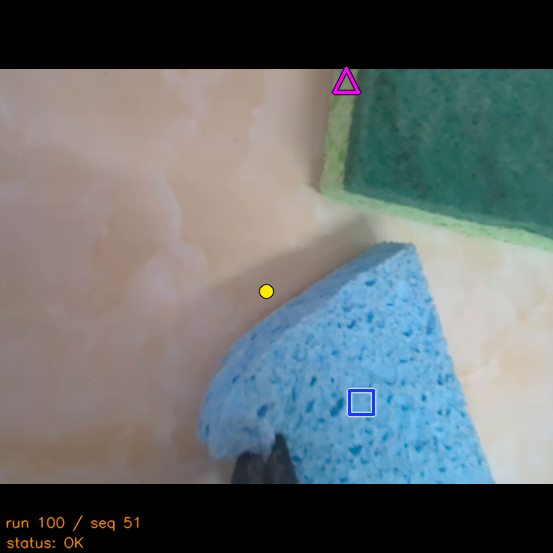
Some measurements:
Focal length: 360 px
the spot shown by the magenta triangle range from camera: 9.7 centimeters.
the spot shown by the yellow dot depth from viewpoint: 10.5 centimeters.
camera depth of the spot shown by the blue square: 9.9 centimeters.
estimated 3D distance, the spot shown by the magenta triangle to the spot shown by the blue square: 8.2 centimeters.
